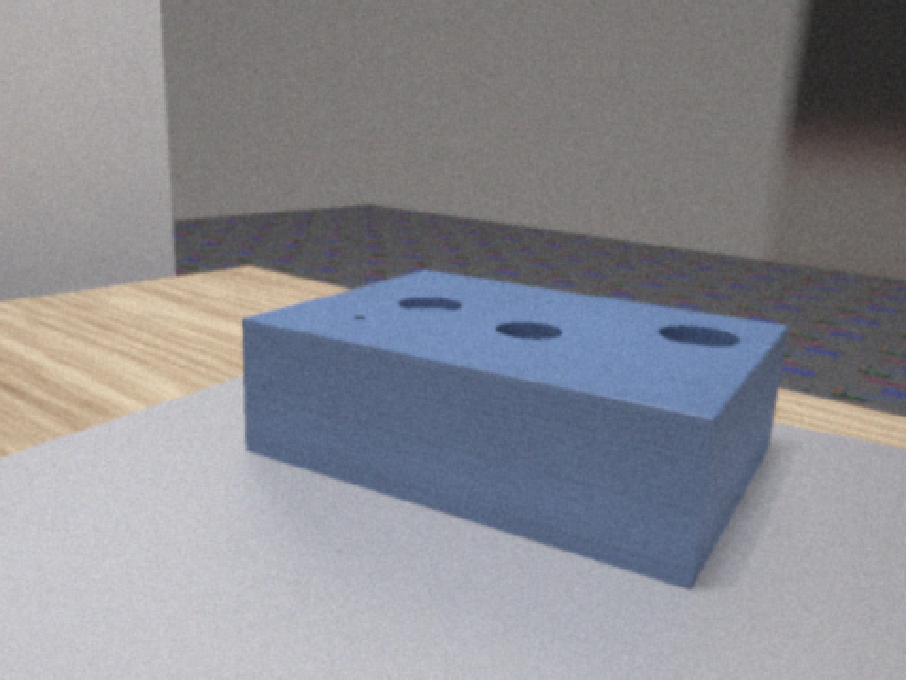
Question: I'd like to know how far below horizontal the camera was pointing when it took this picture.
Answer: about 16 deg

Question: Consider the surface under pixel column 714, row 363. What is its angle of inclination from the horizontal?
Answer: about 0 deg

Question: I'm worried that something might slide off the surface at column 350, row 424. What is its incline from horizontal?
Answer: about 90 deg

